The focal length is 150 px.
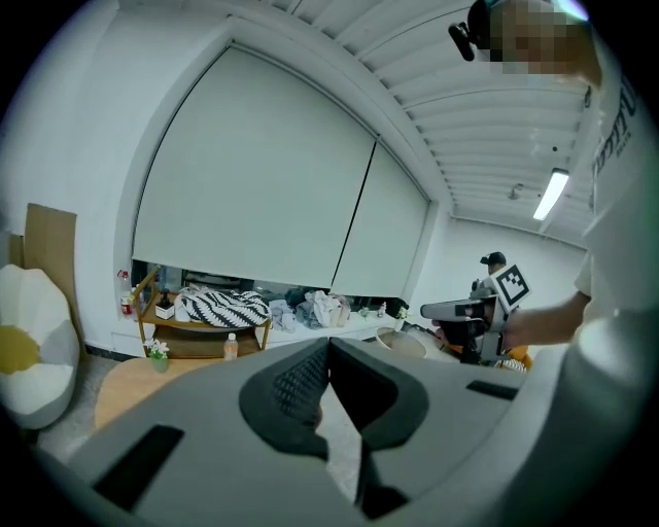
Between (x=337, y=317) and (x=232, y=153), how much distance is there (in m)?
1.688

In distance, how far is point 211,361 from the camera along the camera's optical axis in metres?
0.614

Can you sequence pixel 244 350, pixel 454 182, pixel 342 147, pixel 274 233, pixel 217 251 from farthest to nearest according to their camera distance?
pixel 454 182, pixel 342 147, pixel 274 233, pixel 217 251, pixel 244 350

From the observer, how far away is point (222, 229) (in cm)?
95.9

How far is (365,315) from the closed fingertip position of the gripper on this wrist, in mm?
2237

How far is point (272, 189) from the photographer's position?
1.084 metres

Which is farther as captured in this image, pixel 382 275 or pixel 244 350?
pixel 382 275

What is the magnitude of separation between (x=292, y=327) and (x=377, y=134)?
226.4cm

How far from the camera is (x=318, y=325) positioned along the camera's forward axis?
4.719ft

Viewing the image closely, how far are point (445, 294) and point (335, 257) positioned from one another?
3011mm

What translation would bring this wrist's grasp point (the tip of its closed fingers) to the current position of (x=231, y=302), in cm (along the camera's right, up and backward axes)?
(-60.4, -18.3, -73.3)

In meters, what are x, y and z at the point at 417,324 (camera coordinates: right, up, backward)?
(2.106, -1.465, -3.278)

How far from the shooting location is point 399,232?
2.200 m

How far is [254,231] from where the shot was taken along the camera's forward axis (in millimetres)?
1096

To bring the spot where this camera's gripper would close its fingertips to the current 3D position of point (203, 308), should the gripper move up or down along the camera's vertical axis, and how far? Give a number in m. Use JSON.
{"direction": "down", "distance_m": 0.161}

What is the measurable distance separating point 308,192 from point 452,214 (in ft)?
11.695

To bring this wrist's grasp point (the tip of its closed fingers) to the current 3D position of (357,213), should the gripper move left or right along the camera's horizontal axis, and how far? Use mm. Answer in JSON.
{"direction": "right", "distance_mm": 305}

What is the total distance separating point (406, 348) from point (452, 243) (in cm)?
288.4

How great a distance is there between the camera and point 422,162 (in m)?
1.794

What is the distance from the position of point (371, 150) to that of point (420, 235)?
1861mm

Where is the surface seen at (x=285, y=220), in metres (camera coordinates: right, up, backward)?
(-0.351, 0.346, -1.211)

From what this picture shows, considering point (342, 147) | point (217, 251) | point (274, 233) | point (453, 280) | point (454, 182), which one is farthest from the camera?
point (453, 280)

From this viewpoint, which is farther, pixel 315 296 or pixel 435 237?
pixel 435 237

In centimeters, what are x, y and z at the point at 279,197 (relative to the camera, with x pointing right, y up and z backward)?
(-38.6, 51.9, -113.0)

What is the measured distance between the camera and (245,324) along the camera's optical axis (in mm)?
695

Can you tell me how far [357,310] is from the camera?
2.276m

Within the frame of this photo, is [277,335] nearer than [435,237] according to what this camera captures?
Yes
